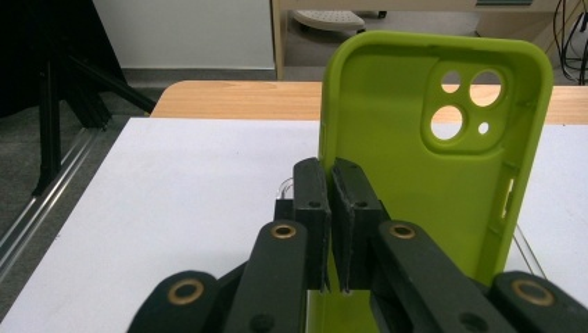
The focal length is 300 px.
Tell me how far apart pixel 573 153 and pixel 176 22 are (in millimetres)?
1342

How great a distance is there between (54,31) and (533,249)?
1.315m

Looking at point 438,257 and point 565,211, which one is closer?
point 438,257

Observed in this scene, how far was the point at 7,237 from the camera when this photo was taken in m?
0.949

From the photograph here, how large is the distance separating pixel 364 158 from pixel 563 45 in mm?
1675

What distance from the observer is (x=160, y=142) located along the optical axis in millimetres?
261

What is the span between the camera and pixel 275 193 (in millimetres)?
226

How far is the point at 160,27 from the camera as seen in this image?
1.242 metres

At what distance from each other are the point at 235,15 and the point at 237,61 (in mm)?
206

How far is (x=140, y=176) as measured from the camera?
23.6cm

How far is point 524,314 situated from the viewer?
4.8cm

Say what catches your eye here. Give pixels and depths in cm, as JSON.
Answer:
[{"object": "case", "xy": [429, 160], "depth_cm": 10.1}]

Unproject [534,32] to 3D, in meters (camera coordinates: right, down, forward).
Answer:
(1.060, -0.592, 1.321)

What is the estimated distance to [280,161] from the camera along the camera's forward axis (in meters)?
0.247

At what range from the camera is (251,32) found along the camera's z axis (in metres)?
1.251

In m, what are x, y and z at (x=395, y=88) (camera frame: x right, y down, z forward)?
(0.031, -0.024, 0.093)

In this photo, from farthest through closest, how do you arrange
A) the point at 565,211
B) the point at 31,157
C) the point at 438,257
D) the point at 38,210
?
1. the point at 31,157
2. the point at 38,210
3. the point at 565,211
4. the point at 438,257

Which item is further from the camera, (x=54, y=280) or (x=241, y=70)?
(x=241, y=70)
